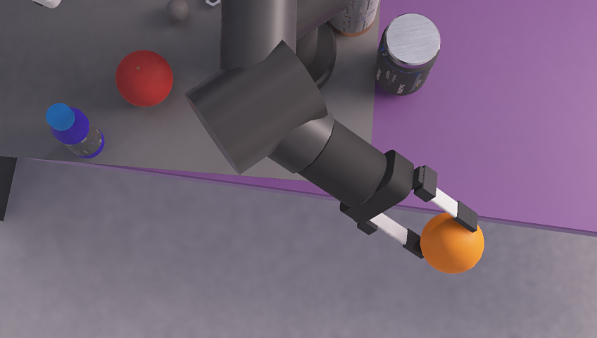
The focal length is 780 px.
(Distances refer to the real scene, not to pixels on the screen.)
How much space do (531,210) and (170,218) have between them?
3.567ft

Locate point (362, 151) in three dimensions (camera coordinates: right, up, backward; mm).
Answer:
(65, 18, -796)

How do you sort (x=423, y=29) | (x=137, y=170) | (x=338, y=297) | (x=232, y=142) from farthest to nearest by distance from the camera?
(x=338, y=297), (x=137, y=170), (x=423, y=29), (x=232, y=142)

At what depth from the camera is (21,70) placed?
105.0cm

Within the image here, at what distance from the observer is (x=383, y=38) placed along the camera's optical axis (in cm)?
95.3

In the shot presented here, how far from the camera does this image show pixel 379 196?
31.82 inches

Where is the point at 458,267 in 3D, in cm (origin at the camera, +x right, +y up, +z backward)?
(17.5, -10.7, -85.8)

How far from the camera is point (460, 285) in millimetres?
1877

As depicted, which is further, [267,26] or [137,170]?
[137,170]

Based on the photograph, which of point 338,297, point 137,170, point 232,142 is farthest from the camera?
point 338,297

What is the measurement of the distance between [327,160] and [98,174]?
4.151 feet

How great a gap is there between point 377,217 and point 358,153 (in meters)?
0.113

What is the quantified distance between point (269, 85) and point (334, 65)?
314 mm

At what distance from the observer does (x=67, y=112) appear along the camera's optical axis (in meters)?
0.905

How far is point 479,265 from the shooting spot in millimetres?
1887

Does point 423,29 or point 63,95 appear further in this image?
point 63,95

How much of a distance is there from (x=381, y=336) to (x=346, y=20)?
3.403 feet

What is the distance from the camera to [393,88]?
1.014 metres

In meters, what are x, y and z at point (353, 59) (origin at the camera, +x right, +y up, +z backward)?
(0.074, 0.147, -1.054)

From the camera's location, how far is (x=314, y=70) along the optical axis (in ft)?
3.328

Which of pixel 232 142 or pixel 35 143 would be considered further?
pixel 35 143

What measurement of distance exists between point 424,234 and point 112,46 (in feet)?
1.623

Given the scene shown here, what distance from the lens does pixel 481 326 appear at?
73.11 inches
